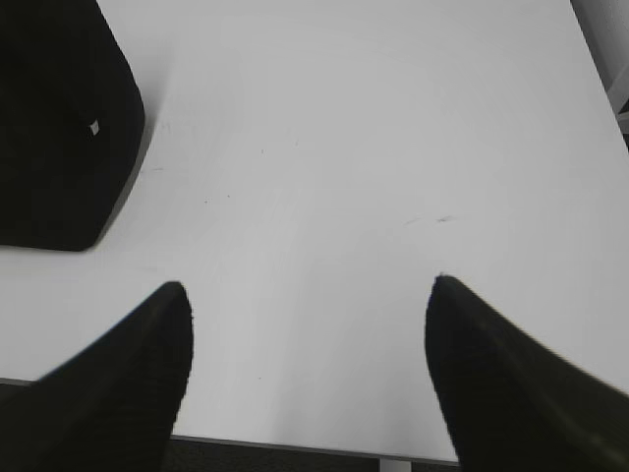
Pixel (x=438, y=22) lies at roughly 53.0 cm from the camera.
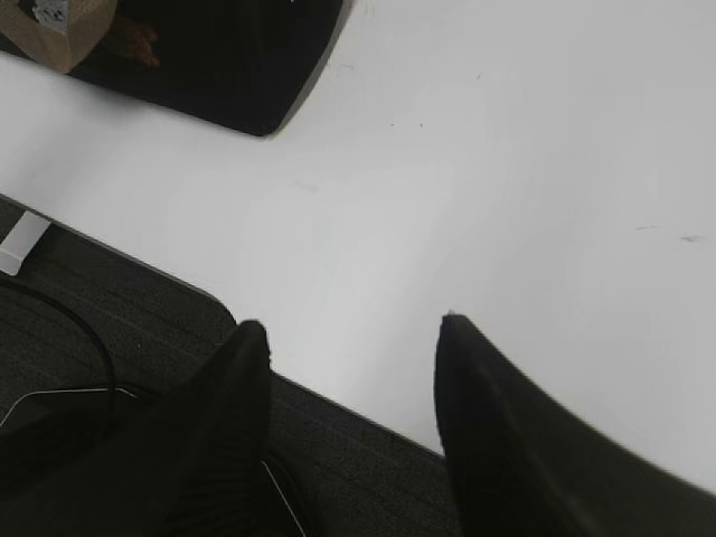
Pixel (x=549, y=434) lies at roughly 7.6 cm from the camera.
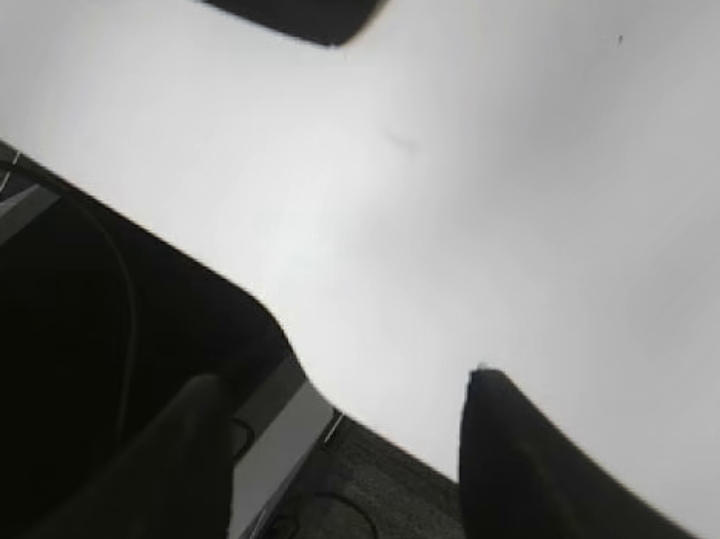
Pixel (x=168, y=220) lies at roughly 32.2 cm from the camera.
